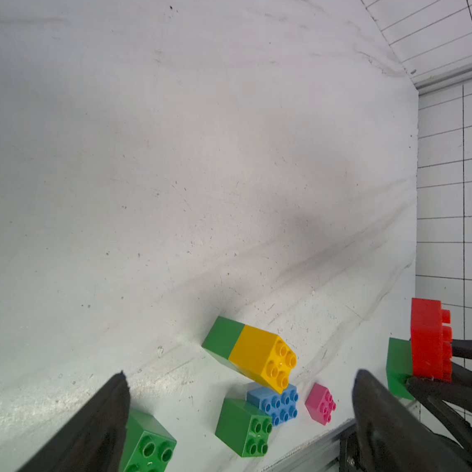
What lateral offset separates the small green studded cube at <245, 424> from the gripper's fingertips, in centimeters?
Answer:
1.4 centimeters right.
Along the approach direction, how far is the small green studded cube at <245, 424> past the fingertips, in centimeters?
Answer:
Approximately 8.6 centimeters.
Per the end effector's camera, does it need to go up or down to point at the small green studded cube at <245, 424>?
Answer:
Down.
